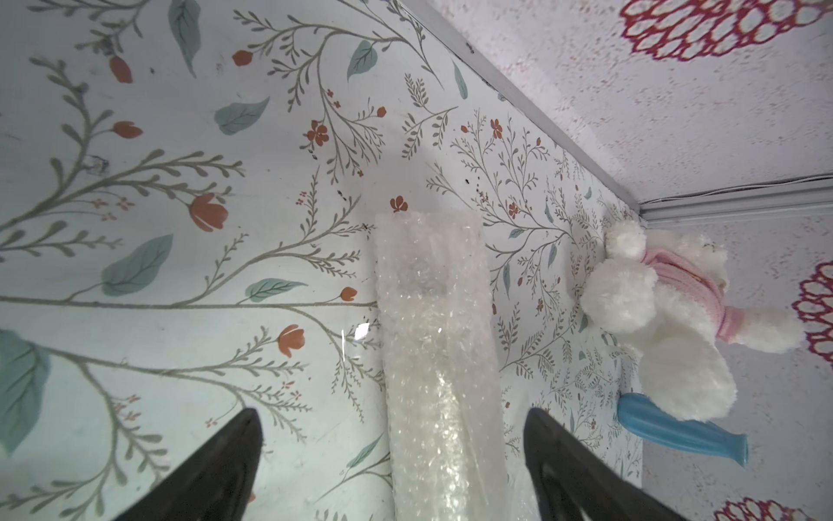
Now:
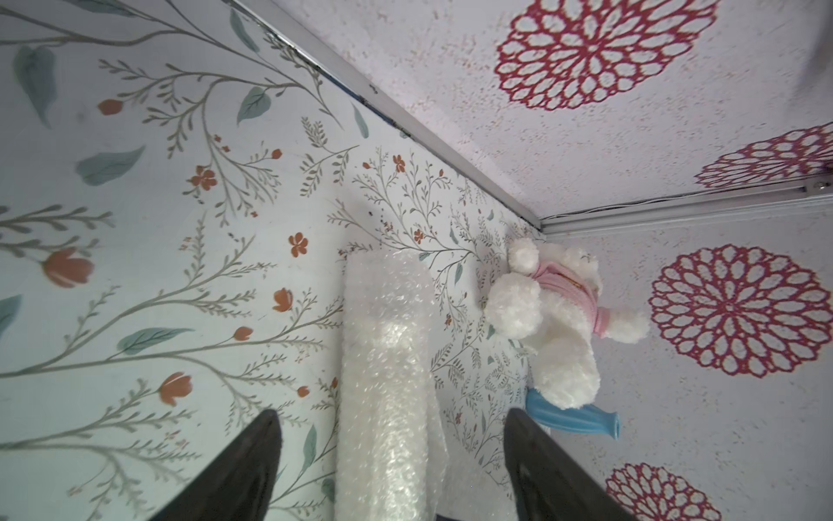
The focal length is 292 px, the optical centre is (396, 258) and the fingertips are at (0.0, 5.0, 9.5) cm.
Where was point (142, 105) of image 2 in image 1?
[267, 56]
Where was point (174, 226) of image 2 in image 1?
[292, 180]
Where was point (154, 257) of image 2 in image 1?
[275, 209]
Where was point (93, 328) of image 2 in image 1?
[226, 272]
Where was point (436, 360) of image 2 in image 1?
[526, 347]
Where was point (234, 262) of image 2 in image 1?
[342, 221]
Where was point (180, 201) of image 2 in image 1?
[297, 155]
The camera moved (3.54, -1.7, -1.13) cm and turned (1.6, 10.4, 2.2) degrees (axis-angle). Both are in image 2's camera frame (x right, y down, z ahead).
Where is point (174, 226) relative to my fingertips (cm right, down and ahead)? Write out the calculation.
In image 1: (292, 180)
Lens distortion: small
Without the rotation = (292, 180) rotated by (-1.6, -10.4, -2.2) degrees = (225, 188)
Disparity in x = 225 − 174 = 51 px
Pixels from centre = 225 − 396 = -171 px
Depth = (focal length × move right − pixels from centre × move ahead) / disparity = (292 × 3.54 − (-171) × (-1.13)) / 51 = (1033.68 − 193.23) / 51 = 840.45 / 51 = 16.5 cm
Right of the camera = (x − centre x) × depth / focal length = (174 − 396) × 16.5 / 292 = -12.5 cm
Down from the camera = (y − centre y) × depth / focal length = (226 − 258) × 16.5 / 292 = -1.8 cm
Offset = (right, down, depth) − fingertips = (-12.5, -1.8, 16.5) − (0.0, 5.0, 9.5) = (-12.5, -6.8, 7.0) cm
Is that point where the fingertips would close? no
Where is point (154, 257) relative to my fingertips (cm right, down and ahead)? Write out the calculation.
In image 1: (275, 209)
Lens distortion: small
Without the rotation = (275, 209) rotated by (-1.6, -10.4, -2.2) degrees = (206, 219)
Disparity in x = 206 − 154 = 52 px
Pixels from centre = 206 − 396 = -190 px
Depth = (focal length × move right − pixels from centre × move ahead) / disparity = (292 × 3.54 − (-190) × (-1.13)) / 52 = (1033.68 − 214.7) / 52 = 818.98 / 52 = 15.7 cm
Right of the camera = (x − centre x) × depth / focal length = (154 − 396) × 15.7 / 292 = -13.0 cm
Down from the camera = (y − centre y) × depth / focal length = (257 − 258) × 15.7 / 292 = -0.1 cm
Offset = (right, down, depth) − fingertips = (-13.0, -0.1, 15.7) − (0.0, 5.0, 9.5) = (-13.0, -5.1, 6.2) cm
Is that point where the fingertips would close? no
